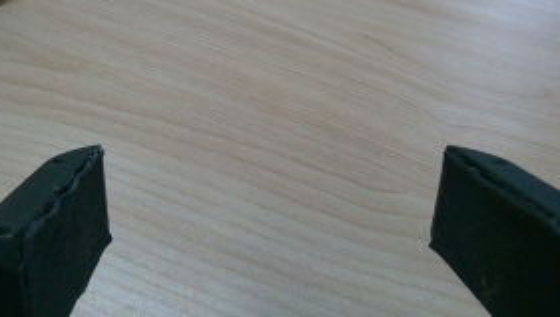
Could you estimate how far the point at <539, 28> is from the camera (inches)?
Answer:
The point at <539, 28> sits about 10.5 in away.
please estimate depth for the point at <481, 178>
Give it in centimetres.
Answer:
I'd say 8.6 cm.
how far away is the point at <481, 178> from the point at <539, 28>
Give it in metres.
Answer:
approx 0.229 m
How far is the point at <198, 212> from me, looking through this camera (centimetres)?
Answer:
Looks like 16.2 cm.
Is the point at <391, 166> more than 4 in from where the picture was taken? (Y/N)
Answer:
Y
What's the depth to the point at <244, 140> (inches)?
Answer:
7.3 in.
